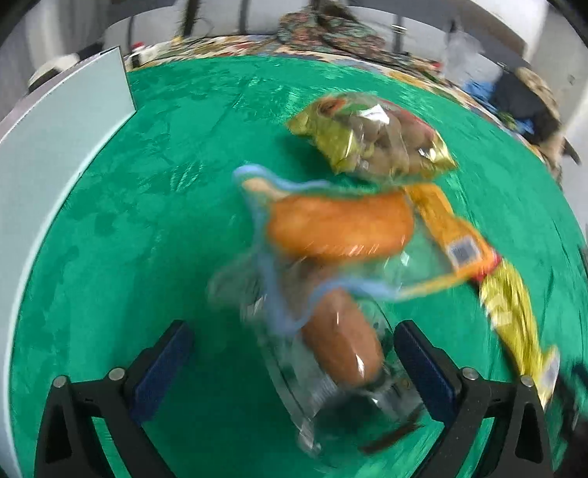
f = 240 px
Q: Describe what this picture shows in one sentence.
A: A black two-fingered gripper reaches over a green surface scattered with packets, including a clear bag with brown contents and yellow and orange wrappers.
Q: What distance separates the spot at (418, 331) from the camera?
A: Approximately 9.2 centimeters.
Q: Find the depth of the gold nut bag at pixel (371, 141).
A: It's roughly 12.7 centimeters from the lens.
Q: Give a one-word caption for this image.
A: Packets
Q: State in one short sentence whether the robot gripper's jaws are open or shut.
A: The gripper's jaws are open.
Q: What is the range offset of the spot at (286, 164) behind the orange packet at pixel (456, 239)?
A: Depth difference is 3.3 centimeters.
